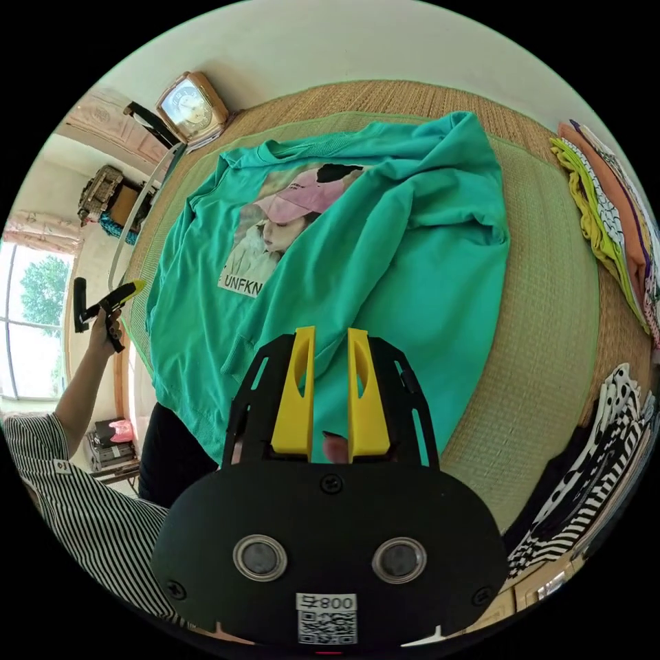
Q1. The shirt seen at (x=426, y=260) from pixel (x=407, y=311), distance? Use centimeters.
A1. 6.0 centimeters.

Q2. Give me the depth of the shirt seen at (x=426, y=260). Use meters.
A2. 0.180 meters.

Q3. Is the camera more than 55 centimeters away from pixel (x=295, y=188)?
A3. No.

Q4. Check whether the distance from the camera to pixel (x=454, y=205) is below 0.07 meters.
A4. No.

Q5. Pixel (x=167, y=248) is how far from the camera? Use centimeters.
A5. 34.7 centimeters.

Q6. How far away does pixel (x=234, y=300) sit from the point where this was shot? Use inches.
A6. 10.4 inches.

